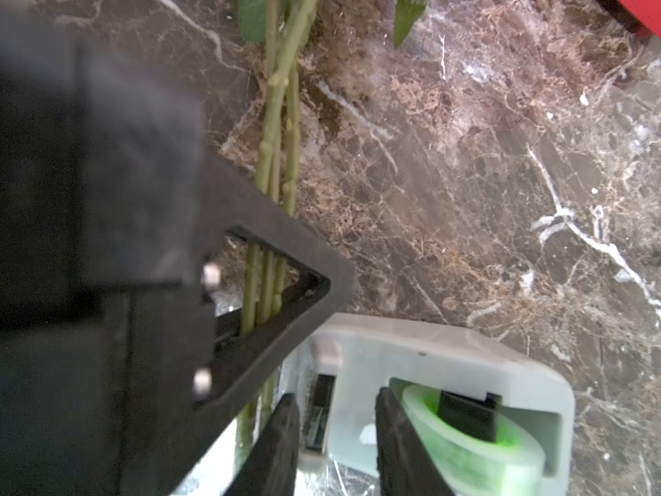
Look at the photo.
**Question:** the depth at the spot at (647, 409)? Use meters. Number only.
**Answer:** 0.175

**Question:** Which one is more distant from the lens: the spot at (655, 456) or the spot at (341, 444)?
**Answer:** spot at (655, 456)

**Question:** the depth at the spot at (602, 275)? Use meters. Number only.
**Answer:** 0.174

**Question:** between the spot at (354, 100) and the spot at (493, 390) which is further from camera
**Answer:** spot at (354, 100)

**Question:** Please determine how far apart the spot at (354, 100) and the spot at (655, 456) are. Use meters. Number only.
**Answer:** 0.282

**Question:** i need the depth for the spot at (524, 370)
Use meters. Number only.
**Answer:** 0.105

